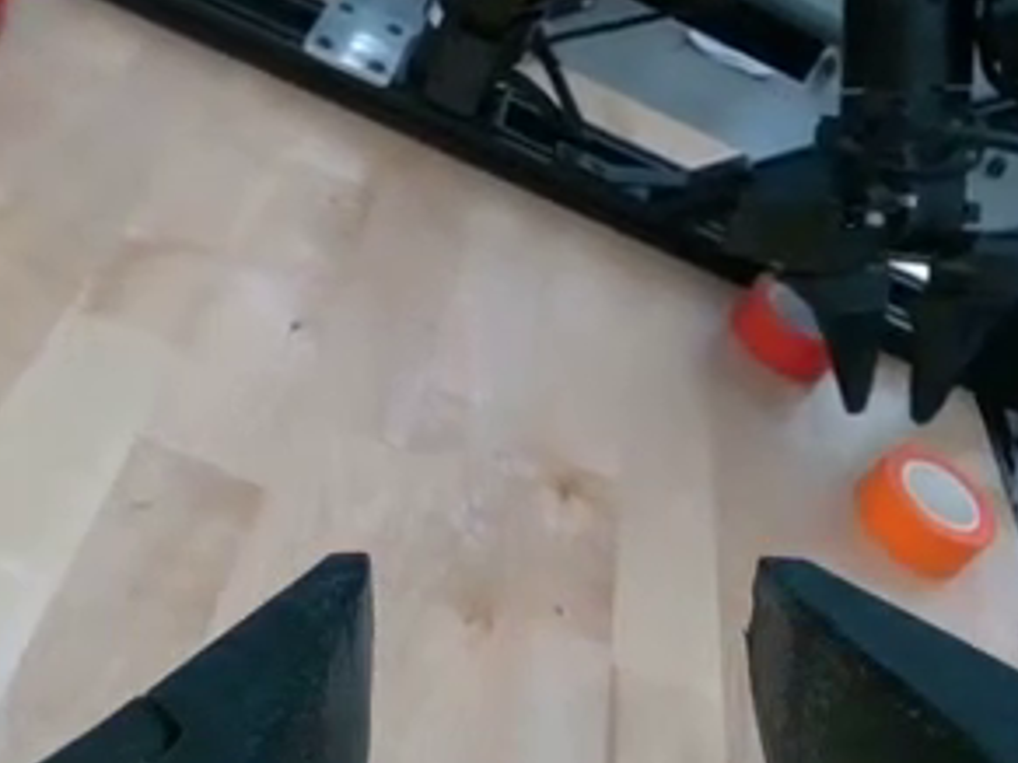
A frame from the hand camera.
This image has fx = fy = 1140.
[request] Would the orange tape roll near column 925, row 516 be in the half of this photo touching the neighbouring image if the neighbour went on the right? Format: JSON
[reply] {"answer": "yes"}
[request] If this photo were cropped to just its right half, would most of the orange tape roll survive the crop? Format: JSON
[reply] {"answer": "yes"}
